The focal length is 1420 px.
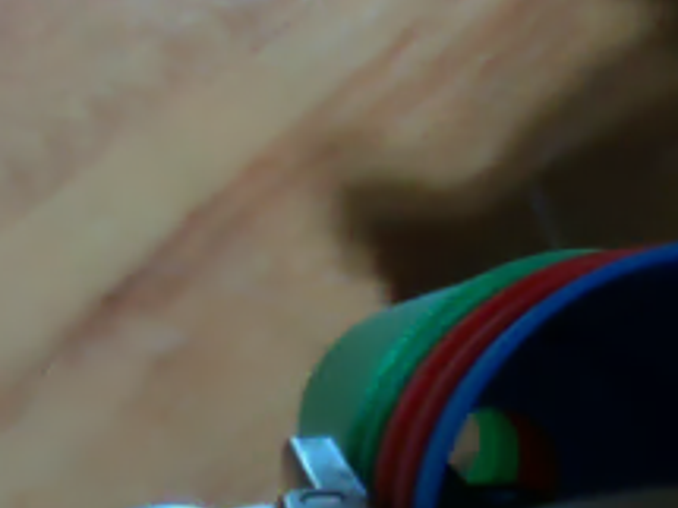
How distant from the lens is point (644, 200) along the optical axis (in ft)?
1.49

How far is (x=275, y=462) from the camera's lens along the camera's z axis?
0.48 metres

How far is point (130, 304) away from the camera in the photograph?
0.46 metres

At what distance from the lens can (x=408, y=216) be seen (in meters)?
0.45

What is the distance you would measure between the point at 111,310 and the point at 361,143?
98mm

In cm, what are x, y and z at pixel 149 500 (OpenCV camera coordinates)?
(-6.3, 8.3, 48.2)

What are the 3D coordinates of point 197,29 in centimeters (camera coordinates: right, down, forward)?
(-4.3, -6.9, 43.7)

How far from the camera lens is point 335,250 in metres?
0.46

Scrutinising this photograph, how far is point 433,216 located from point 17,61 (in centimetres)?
14.0

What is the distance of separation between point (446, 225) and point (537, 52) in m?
0.06

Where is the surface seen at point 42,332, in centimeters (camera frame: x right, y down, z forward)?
(-9.7, 2.7, 46.6)

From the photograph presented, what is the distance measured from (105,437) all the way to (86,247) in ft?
0.22

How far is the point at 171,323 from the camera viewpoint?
1.525 feet

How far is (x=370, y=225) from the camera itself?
0.46 m

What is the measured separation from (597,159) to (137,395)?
0.540ft

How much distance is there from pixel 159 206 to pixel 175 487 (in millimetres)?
97

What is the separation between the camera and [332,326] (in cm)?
46.4

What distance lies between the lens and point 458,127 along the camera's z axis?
1.464ft
